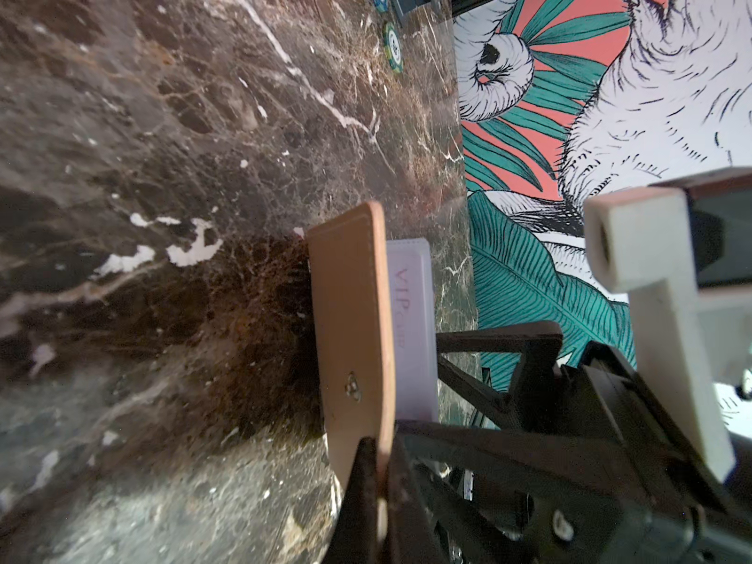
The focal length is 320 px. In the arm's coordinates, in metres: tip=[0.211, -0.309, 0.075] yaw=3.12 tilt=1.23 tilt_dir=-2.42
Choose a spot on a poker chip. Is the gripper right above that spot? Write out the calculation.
Poker chip: at (390, 36)
Going straight down, the gripper lands at: (230, 434)
Offset right in the image ≈ 0.132 m
Offset up in the image ≈ 0.298 m
Image right, in the arm's axes = (cos(yaw), sin(yaw)) = (cos(3.12), sin(3.12)) = (-1.000, 0.022)
Image up, in the arm's axes = (-sin(yaw), cos(yaw)) = (-0.022, -1.000)
Move = offset right × image right + offset up × image up = 0.132 × (-1.000, 0.022) + 0.298 × (-0.022, -1.000) = (-0.139, -0.295) m
Target = tip + move = (0.211, -0.309) + (-0.139, -0.295) = (0.072, -0.604) m
Length of the move = √((-0.139)² + (-0.295)²) = 0.326 m
Lined up (within 0.02 m)? 0.326 ≥ 0.02, so no
